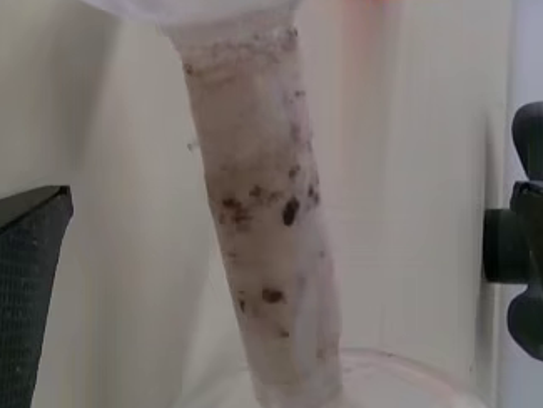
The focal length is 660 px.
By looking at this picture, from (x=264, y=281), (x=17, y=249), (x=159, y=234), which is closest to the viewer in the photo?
(x=17, y=249)

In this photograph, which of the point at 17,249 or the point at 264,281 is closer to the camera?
the point at 17,249

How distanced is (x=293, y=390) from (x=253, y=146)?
4.3cm

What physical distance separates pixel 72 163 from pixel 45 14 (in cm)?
2.3

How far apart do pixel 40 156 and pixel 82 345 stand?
31 mm

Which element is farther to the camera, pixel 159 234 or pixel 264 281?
pixel 159 234

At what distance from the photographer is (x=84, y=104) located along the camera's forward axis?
0.104m

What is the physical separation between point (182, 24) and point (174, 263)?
54mm

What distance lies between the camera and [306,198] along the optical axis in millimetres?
93

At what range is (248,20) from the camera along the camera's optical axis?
8.5 cm

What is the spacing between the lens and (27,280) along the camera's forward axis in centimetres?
8.1

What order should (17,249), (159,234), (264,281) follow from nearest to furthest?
(17,249) → (264,281) → (159,234)

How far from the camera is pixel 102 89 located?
0.354ft

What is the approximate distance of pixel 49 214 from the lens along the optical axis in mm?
86

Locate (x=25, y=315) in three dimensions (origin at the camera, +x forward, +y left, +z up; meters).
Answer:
(0.080, 0.030, -0.014)

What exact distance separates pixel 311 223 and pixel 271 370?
0.028 m

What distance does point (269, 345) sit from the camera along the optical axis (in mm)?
104

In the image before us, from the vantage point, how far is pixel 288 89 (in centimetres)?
8.9

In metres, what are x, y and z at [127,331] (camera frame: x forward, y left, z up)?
(0.115, 0.025, -0.022)

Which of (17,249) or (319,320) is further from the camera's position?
(319,320)

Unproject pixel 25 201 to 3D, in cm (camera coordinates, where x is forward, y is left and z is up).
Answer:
(8.4, 3.2, 0.0)

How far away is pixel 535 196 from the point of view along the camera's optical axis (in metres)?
0.099
